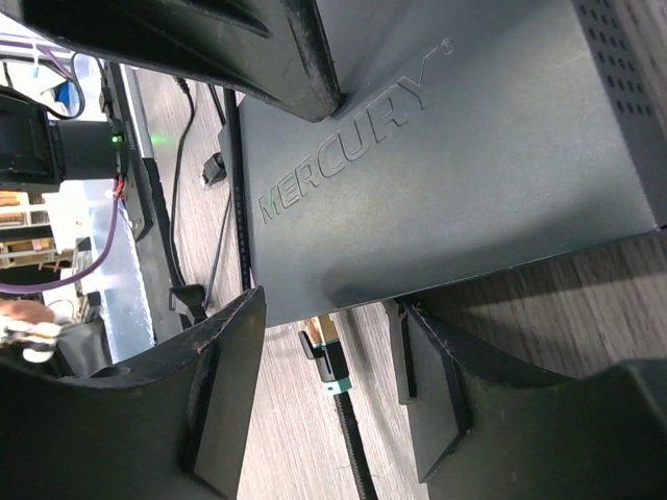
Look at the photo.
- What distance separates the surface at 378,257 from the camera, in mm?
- About 123mm
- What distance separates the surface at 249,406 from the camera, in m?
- About 0.127m
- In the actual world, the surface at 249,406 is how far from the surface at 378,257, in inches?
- About 2.4in
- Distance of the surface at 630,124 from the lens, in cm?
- About 7.4cm
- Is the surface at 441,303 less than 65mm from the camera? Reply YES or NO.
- NO
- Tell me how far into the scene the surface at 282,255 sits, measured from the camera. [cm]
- About 16.9cm
